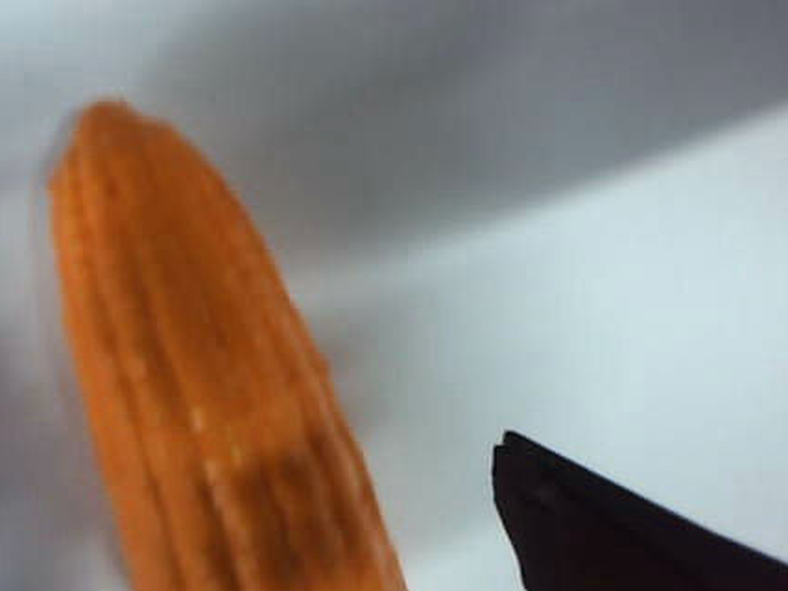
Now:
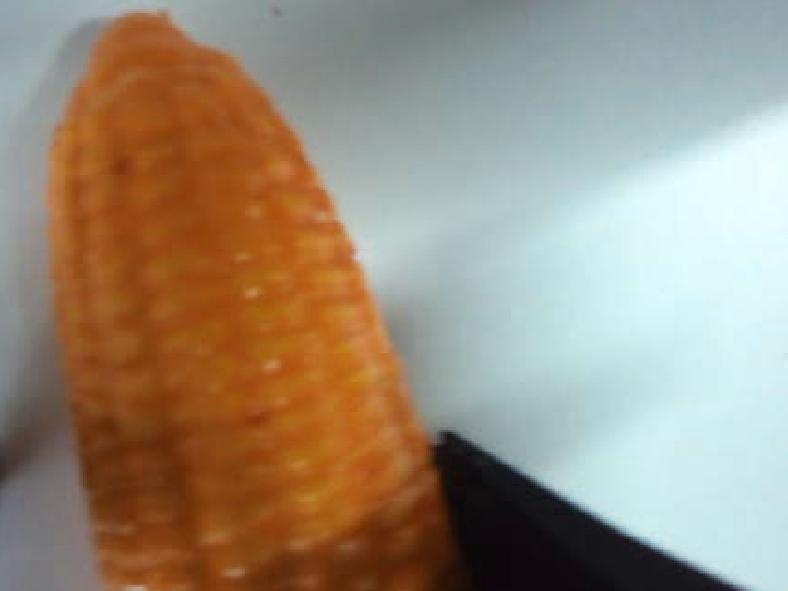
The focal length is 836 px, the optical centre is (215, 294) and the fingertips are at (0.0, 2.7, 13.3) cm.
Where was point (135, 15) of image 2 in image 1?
[104, 103]
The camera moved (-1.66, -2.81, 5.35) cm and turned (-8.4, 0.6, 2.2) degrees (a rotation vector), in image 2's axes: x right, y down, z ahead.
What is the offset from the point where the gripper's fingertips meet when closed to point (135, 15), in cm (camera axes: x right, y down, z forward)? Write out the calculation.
Match in image 1: (104, 103)
Lens distortion: small
Corrected for the turn = (104, 103) rotated by (8.4, -0.6, -2.2) degrees = (80, -27)
Shift in x = 80 - 135 = -55 px
Pixels from centre = 80 - 215 = -135 px
Depth = (focal length * move right - pixels from centre * move ahead) / shift = (836 * (-1.66) - (-135) * 5.35) / (-55) = (-1387.76 - (-722.25)) / (-55) = -665.51 / (-55) = 12.1 cm
Right of the camera = (x - centre x) * depth / focal length = (135 - 215) * 12.1 / 836 = -1.2 cm
Down from the camera = (y - centre y) * depth / focal length = (15 - 294) * 12.1 / 836 = -4.0 cm
From the fingertips = (right, down, depth) - fingertips = (-1.2, -4.0, 12.1) - (0.0, 2.7, 13.3) = (-1.2, -6.7, -1.2) cm
Would the fingertips close on that exact spot? no
